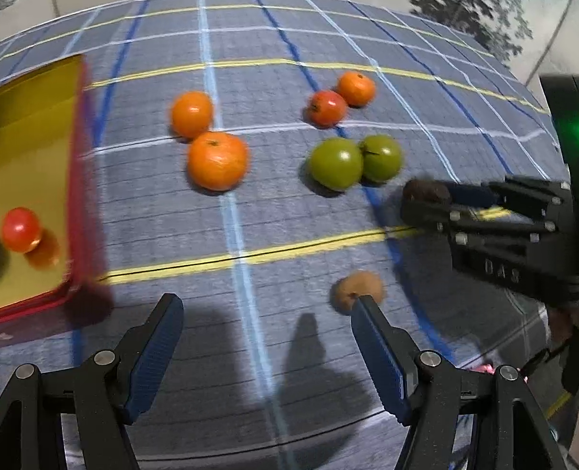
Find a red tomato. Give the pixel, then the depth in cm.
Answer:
[20,230], 12.7 cm

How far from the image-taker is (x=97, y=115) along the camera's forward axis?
0.696 feet

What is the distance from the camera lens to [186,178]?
0.639 feet

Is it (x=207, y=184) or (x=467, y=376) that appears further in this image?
(x=207, y=184)

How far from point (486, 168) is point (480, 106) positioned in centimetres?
15.5

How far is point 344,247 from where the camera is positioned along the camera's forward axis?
0.189 metres

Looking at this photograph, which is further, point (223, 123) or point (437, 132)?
point (437, 132)

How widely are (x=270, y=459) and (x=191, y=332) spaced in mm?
81

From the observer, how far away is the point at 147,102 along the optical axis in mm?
228

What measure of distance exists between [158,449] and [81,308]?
8.3cm

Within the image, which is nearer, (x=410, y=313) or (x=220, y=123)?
(x=410, y=313)

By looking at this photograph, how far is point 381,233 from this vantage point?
0.655 feet

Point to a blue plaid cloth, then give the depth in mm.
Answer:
[265, 40], 315 mm

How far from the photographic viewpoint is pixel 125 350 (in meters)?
0.072

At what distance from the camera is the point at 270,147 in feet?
0.725

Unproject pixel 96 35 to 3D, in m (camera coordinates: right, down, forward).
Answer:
(-0.283, -0.298, 0.293)

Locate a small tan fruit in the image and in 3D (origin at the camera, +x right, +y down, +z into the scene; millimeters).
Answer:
[355, 288], at (36, 29, 156)

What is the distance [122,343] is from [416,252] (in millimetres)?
188

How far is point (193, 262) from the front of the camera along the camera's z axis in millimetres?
167

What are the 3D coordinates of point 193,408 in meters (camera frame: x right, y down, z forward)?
(-0.047, 0.090, 0.126)
